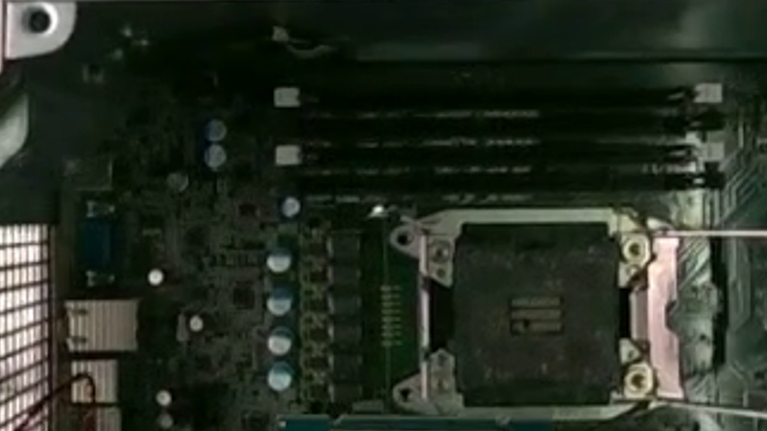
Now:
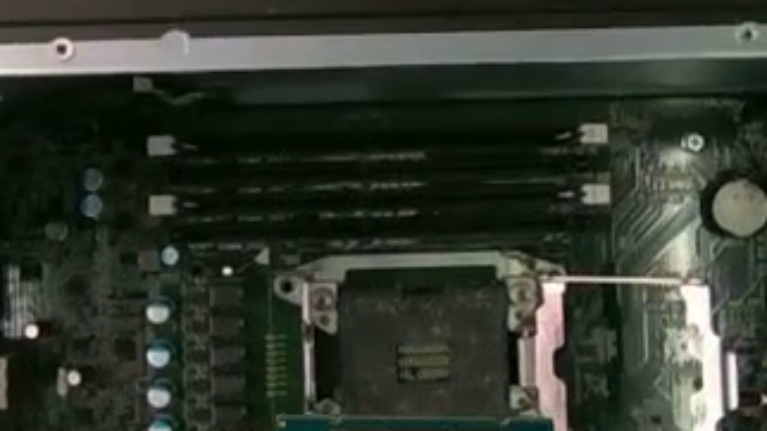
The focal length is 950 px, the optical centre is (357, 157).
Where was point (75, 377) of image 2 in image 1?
[197, 323]
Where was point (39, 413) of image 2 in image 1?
[158, 359]
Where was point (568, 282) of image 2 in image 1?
[681, 236]
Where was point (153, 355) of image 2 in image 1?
[274, 303]
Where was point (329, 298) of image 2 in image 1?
[447, 251]
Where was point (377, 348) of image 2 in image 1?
[491, 301]
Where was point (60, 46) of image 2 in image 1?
out of view
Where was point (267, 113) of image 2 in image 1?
[386, 69]
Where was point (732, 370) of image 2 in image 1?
out of view
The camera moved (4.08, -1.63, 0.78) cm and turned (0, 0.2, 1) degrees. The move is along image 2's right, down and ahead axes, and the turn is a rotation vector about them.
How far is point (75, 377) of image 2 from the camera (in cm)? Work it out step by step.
Match in image 1: (197, 323)
Lens distortion: small
Corrected for the turn = (197, 323) rotated by (0, -0.2, -1) degrees = (197, 326)
Shift in x = 197 − 75 = 122 px
Pixels from centre = 197 − 357 = -160 px
Depth = (focal length × move right − pixels from centre × move ahead) ÷ shift = (950 × 4.08 − (-160) × 0.78) ÷ 122 = (3876 − (-124.8)) ÷ 122 = 4000.8 ÷ 122 = 32.8 cm
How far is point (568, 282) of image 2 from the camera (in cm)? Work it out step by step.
Match in image 1: (681, 236)
Lens distortion: small
Corrected for the turn = (681, 236) rotated by (0, -0.2, -1) degrees = (679, 230)
Shift in x = 679 − 568 = 111 px
Pixels from centre = 679 − 357 = 322 px
Depth = (focal length × move right − pixels from centre × move ahead) ÷ shift = (950 × 4.08 − 322 × 0.78) ÷ 111 = (3876 − 251.16) ÷ 111 = 3624.84 ÷ 111 = 32.7 cm
